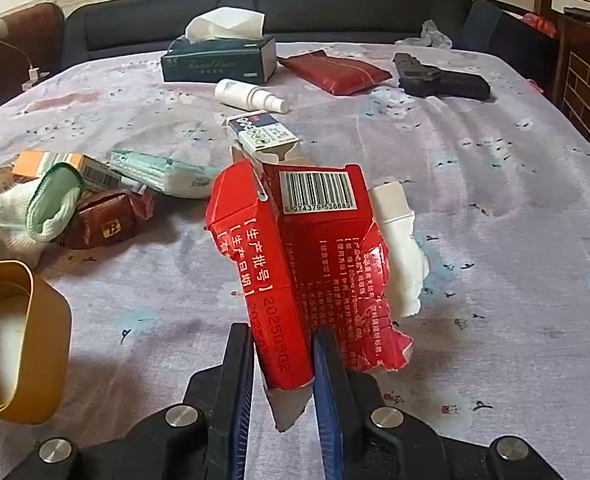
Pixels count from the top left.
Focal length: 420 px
Find the depth of the tissue box at (216, 54). In millimeters, please. Number only.
487
What's the distance to the red pouch at (336, 70) from the camera position in millimeters? Number only.
487
depth from camera for the torn red carton at (318, 250)
In millimeters, please. Number only.
131
Point (76, 171) — depth in millimeters? Number only.
248
Compute the depth of the tin at (35, 343) in camera coordinates. In millimeters, please. Number only.
125
Please compute the straight-line distance between the torn red carton at (318, 250) and the tissue box at (216, 54). In millimeters, please. Number only.
443
What distance separates the white bottle at (247, 95) from the red pouch at (336, 70) in millimeters? Number only.
137
